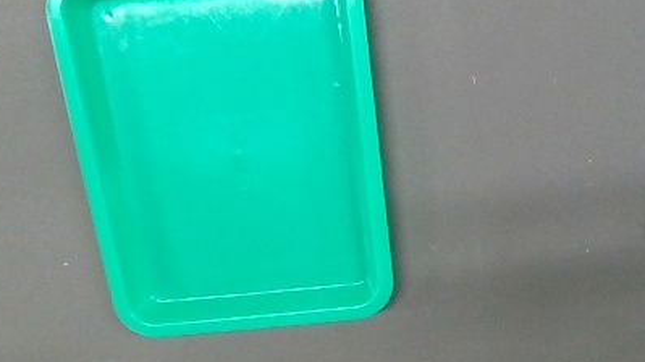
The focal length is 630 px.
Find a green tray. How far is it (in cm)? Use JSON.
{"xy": [220, 136], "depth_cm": 57.1}
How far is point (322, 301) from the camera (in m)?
0.593
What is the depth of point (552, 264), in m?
0.605
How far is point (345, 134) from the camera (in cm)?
57.0
